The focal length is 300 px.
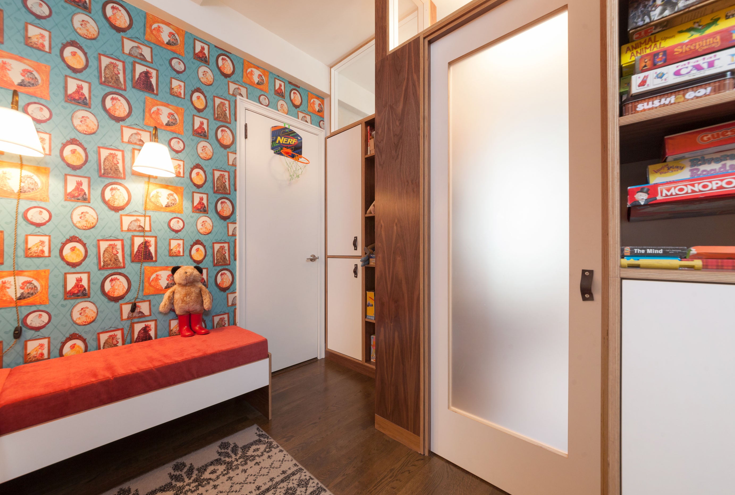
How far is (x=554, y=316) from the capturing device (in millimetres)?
1225

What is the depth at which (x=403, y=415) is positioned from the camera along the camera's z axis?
5.63 feet

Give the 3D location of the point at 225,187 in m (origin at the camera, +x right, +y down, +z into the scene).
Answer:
(-1.15, -0.49, 2.38)

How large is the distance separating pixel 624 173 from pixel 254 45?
279cm

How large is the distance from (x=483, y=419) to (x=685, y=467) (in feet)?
2.38

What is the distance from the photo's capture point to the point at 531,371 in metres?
1.29

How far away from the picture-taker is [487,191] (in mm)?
1419

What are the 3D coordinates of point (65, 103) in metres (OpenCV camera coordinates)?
(-1.78, -0.84, 1.70)

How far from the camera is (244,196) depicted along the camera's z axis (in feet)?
8.15

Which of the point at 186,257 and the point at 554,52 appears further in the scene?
the point at 186,257

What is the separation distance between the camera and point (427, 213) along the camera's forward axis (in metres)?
1.64

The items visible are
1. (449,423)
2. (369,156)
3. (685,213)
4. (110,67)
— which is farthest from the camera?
(369,156)

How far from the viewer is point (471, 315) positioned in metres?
1.47

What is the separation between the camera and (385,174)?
181cm

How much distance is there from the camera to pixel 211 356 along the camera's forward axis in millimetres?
1723

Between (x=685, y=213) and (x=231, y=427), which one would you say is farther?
(x=231, y=427)

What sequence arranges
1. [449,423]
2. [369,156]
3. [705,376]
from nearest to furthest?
[705,376], [449,423], [369,156]

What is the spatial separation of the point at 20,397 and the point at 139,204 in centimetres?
121

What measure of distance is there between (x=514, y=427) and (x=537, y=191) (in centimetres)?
103

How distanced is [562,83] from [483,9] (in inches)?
21.3

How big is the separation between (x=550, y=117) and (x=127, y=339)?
268cm

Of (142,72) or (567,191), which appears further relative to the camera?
(142,72)

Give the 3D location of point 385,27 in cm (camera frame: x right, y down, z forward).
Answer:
(11, -135, 182)
